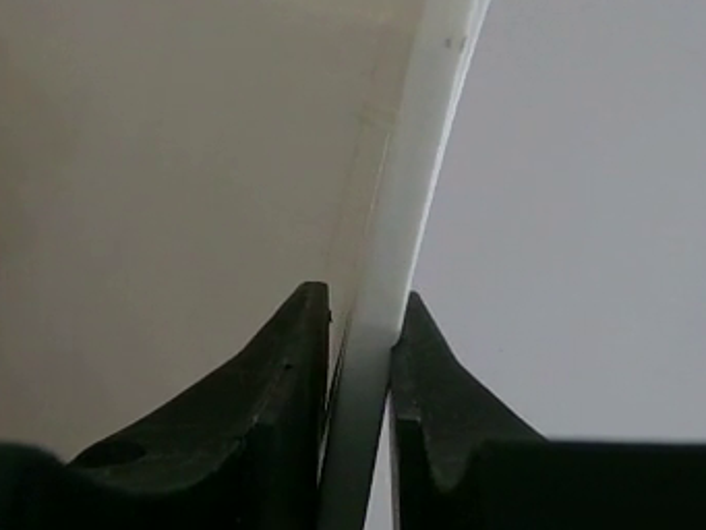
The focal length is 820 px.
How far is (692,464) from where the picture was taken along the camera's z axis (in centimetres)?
3.4

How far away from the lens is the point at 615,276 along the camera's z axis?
63.9cm

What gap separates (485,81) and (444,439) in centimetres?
58.2

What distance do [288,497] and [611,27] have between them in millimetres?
622

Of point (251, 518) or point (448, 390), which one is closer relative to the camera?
point (251, 518)

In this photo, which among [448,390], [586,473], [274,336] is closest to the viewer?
[586,473]

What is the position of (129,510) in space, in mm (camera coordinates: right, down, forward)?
(-12, 13, 46)

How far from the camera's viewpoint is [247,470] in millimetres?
73

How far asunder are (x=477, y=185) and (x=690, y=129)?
0.185m

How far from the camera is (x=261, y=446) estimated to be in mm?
81

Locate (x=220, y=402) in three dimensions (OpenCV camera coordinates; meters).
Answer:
(-0.015, 0.015, 0.092)

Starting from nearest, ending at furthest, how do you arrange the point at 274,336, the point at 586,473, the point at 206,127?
1. the point at 586,473
2. the point at 274,336
3. the point at 206,127

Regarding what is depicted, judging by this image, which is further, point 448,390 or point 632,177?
point 632,177

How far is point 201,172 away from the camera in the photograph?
0.210m

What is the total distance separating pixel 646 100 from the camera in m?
0.641

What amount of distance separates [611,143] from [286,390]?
23.34 inches

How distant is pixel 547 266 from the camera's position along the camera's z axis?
635mm

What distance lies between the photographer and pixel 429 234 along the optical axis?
628 millimetres

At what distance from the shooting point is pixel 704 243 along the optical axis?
645 mm

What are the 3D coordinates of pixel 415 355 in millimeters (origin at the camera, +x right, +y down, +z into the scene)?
(8, 12, 107)

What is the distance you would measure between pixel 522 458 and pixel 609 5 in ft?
2.209

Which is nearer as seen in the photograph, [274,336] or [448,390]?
[448,390]

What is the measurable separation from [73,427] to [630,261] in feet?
1.708
